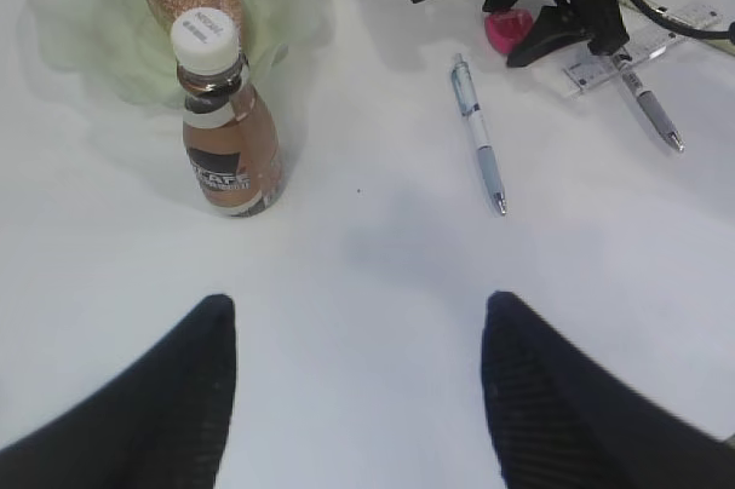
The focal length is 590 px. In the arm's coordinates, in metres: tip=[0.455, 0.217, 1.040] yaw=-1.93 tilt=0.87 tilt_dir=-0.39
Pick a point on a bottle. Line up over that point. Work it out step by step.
Bottle: at (230, 137)
Where the gripper would land: (332, 449)
Gap right in the image: about -0.065 m
Gap up in the image: about 0.154 m
Image right, in the arm's axes = (cos(yaw), sin(yaw)) = (cos(-1.93), sin(-1.93)) = (-0.352, -0.936)
Image up, in the arm's axes = (-sin(yaw), cos(yaw)) = (0.936, -0.352)
Move = gap right * image right + gap up * image up = -0.065 * (-0.352, -0.936) + 0.154 * (0.936, -0.352) = (0.167, 0.007) m
Target = tip + move = (0.455, 0.217) + (0.167, 0.007) = (0.622, 0.224) m
Distance to move = sqrt(0.167^2 + 0.007^2) = 0.167 m
Already lined up (within 0.02 m)? 0.167 >= 0.02, so no
